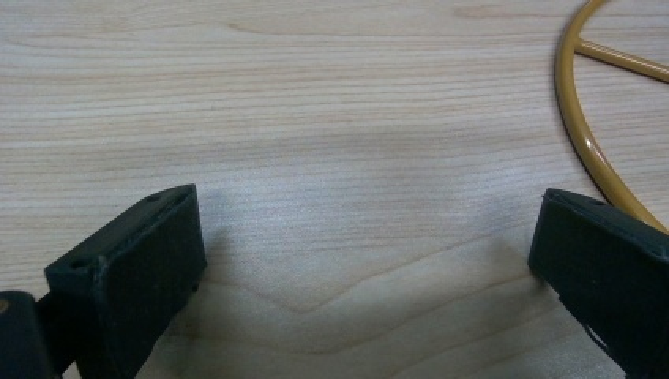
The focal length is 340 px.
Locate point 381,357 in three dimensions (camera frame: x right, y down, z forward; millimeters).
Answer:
(16, 57, 117)

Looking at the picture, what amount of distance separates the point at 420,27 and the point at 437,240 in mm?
110

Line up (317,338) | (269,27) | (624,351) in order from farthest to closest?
1. (269,27)
2. (317,338)
3. (624,351)

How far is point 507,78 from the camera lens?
0.17 metres

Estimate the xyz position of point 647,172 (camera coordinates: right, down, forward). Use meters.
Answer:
(0.136, -0.007, 0.148)

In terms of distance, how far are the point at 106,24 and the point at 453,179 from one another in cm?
18.0

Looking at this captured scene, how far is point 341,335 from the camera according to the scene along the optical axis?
4.69 inches

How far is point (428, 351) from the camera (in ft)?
0.39

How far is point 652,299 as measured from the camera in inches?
2.54

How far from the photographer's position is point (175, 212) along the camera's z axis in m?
0.08

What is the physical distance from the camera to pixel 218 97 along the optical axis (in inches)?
6.02

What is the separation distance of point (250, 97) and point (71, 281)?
112 millimetres

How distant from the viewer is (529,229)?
5.37 inches

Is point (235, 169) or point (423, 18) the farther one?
point (423, 18)

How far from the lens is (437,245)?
132mm

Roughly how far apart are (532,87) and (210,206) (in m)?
0.16

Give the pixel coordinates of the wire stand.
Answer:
(587, 149)

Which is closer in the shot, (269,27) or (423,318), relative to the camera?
(423,318)
